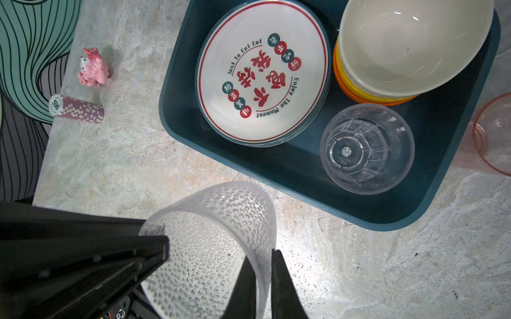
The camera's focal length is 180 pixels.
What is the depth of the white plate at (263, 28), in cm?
26.7
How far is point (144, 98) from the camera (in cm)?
35.9
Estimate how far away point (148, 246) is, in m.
0.092
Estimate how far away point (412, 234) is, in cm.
24.2
